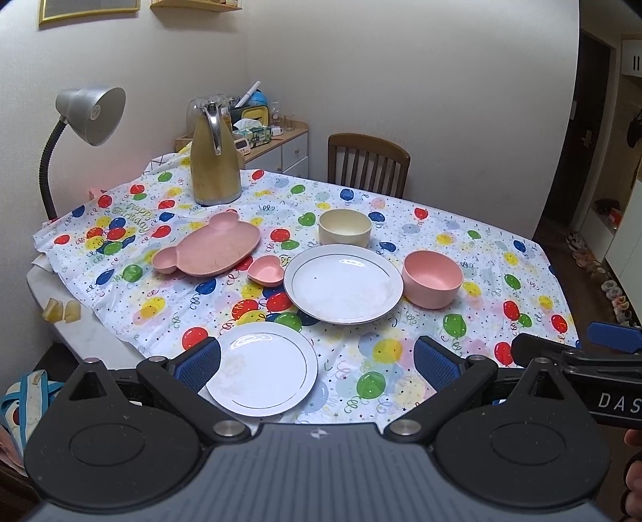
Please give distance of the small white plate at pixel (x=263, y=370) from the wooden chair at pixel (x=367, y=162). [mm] 1210 mm
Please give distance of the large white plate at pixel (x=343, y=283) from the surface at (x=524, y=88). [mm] 1234 mm
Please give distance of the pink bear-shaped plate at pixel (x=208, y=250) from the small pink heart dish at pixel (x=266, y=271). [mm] 139 mm
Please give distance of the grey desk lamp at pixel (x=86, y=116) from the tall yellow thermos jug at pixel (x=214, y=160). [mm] 348 mm
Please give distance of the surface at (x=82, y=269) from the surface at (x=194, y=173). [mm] 375 mm
